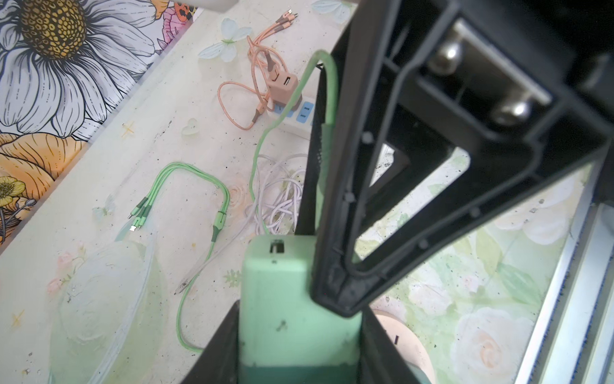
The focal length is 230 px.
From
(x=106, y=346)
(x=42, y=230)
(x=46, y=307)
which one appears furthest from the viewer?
(x=42, y=230)

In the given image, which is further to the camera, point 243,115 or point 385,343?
point 243,115

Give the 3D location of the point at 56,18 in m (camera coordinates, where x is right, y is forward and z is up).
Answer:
(-0.404, 0.339, 0.261)

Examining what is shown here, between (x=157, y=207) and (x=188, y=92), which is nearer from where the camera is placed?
(x=157, y=207)

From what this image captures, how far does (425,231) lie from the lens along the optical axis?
6.6 centimetres

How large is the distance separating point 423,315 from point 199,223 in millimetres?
320

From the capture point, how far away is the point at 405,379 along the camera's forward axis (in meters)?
0.06

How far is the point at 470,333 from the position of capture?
10.36 inches

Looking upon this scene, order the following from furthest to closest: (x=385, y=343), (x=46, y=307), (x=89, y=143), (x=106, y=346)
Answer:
1. (x=89, y=143)
2. (x=46, y=307)
3. (x=106, y=346)
4. (x=385, y=343)

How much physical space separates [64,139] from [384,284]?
620mm

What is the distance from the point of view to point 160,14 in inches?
18.01

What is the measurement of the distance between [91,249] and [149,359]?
19.6cm

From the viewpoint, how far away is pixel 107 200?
38.5 cm

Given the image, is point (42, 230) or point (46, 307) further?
point (42, 230)

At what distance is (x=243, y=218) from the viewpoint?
0.34m

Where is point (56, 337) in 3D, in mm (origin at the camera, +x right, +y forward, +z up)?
(-371, 332, -201)

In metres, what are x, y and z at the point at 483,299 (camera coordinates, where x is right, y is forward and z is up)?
(0.199, 0.269, -0.113)

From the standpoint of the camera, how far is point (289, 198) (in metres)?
0.34

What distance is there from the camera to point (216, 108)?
15.86 inches

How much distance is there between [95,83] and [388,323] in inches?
24.43

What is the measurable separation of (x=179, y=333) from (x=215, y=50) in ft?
1.52

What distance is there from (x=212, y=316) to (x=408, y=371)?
0.31m

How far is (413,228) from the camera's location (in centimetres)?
6.9
